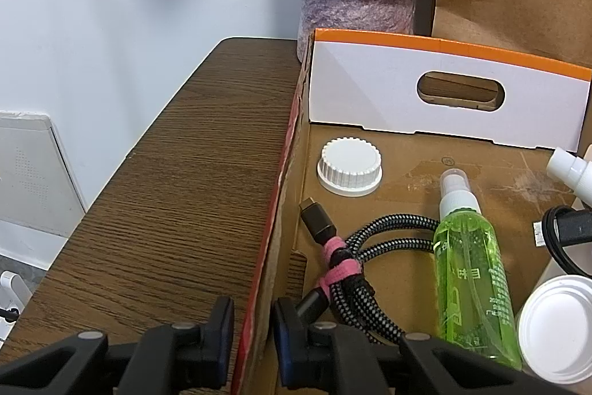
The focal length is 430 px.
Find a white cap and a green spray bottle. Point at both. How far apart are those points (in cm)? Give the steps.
White cap: at (350, 163), depth ≈ 24.8 cm
Green spray bottle: at (474, 300), depth ≈ 15.8 cm
Gap across the image ≈ 7.2 cm
Depth gap = 24.8 - 15.8 = 9.0 cm
Total distance = √(gap across the image² + depth gap²) = √(7.2² + 9.0²) = 11.5 cm
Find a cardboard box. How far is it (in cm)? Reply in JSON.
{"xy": [525, 192], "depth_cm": 24.3}
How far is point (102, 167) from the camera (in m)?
0.696
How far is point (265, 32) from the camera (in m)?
0.460
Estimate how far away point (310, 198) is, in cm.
23.0
